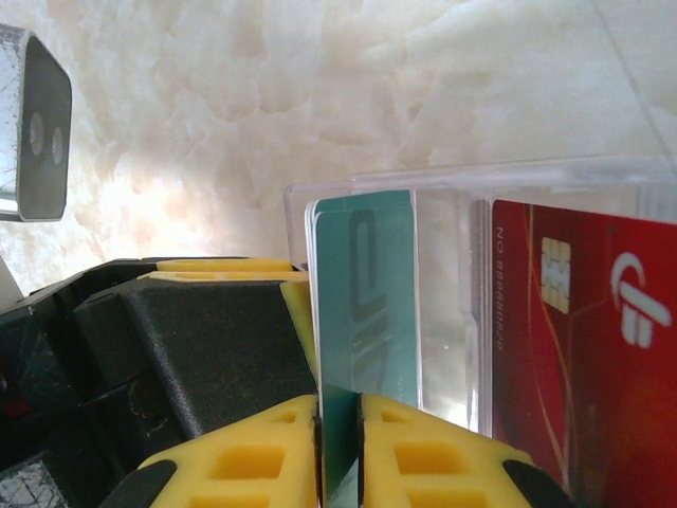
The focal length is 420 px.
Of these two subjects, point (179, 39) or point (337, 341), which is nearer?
point (337, 341)

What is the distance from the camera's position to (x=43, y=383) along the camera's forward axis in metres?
0.085

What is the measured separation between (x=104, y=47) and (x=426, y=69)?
220mm

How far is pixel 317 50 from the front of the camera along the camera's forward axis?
0.163m

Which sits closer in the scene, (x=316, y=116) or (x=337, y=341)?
(x=337, y=341)

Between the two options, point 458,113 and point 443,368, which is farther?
point 443,368

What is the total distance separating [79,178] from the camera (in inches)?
12.14

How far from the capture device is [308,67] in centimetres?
16.7

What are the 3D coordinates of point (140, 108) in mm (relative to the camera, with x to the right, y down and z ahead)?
(-117, -89, 244)

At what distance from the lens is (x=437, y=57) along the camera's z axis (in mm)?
136

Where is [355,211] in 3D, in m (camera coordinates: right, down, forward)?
(0.004, -0.010, 0.091)

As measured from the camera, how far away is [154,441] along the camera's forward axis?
99mm

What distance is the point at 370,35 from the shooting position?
149 mm

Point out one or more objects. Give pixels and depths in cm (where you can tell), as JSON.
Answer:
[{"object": "clear box", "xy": [444, 319]}, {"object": "red card", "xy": [592, 350]}, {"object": "teal card", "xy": [365, 307], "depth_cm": 9.5}]

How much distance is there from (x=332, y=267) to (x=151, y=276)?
0.052 m

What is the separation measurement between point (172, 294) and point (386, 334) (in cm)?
5.2

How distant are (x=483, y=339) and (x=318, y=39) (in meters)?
0.128

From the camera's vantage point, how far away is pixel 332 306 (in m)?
0.086
